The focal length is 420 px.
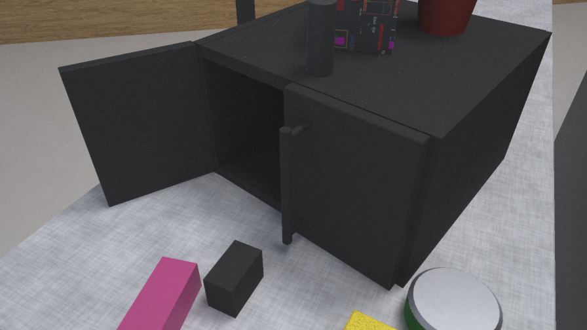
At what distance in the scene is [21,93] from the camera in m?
2.16

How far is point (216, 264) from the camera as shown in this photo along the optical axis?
41.5 cm

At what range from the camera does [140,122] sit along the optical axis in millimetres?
500

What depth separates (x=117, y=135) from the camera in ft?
1.62

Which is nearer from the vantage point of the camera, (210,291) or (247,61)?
(210,291)

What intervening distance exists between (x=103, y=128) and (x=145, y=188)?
105 mm

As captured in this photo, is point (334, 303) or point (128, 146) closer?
point (334, 303)

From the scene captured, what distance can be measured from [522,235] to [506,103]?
0.16 metres

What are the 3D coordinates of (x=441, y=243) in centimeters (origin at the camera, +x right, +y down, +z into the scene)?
(17.5, 9.2, 49.5)

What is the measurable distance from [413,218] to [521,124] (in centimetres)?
43.0

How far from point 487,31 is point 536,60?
0.07 m

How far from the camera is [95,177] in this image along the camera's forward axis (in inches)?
63.65

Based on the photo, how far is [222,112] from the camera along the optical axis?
1.809ft

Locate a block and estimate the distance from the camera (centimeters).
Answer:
(234, 278), 40.2 centimeters

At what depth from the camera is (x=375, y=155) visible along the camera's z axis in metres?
0.36

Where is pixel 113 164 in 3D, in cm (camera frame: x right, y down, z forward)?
(-21.9, -0.1, 51.0)

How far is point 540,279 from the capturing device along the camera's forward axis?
0.45m

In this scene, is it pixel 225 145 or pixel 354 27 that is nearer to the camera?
pixel 354 27
